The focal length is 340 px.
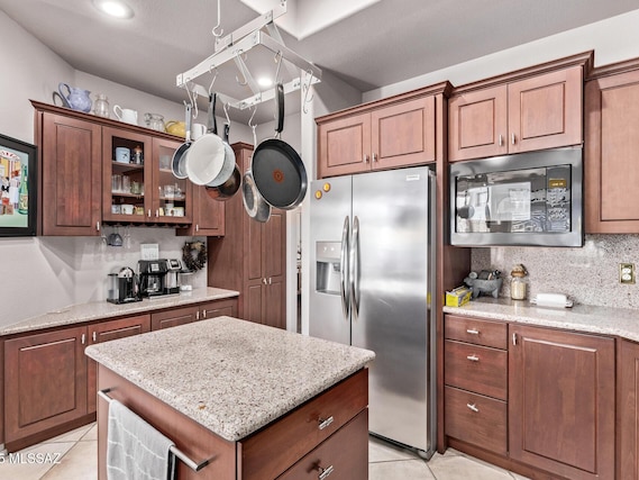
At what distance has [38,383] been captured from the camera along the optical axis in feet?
7.51

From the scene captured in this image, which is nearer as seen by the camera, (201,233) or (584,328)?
(584,328)

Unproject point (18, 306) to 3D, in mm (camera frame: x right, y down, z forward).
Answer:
(-2033, 448, 2344)

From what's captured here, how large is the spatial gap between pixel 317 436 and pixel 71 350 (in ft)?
7.04

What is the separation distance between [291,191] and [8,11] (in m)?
2.26

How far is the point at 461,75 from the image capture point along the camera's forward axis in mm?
2758

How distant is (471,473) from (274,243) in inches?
108

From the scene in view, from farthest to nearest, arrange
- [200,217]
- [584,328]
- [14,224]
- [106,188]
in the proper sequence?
[200,217] > [106,188] > [14,224] > [584,328]

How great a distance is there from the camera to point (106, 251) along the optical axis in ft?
10.1

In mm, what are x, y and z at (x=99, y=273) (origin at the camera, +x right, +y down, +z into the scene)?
(-1932, 296, 3039)

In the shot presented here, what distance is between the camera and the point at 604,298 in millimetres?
2205

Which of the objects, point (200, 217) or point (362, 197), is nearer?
point (362, 197)

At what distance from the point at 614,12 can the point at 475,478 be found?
297 centimetres

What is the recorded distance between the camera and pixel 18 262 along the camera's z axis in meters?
2.35

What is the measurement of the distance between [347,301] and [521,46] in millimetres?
2251

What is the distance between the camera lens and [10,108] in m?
2.24

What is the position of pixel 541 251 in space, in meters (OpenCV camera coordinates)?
(1.58, 0.08, 2.42)

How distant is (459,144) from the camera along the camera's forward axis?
2280 millimetres

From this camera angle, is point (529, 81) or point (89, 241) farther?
point (89, 241)

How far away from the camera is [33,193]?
242 cm

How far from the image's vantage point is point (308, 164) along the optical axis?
295 centimetres

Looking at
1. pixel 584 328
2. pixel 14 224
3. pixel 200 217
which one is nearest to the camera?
pixel 584 328

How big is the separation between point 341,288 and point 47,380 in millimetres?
2081
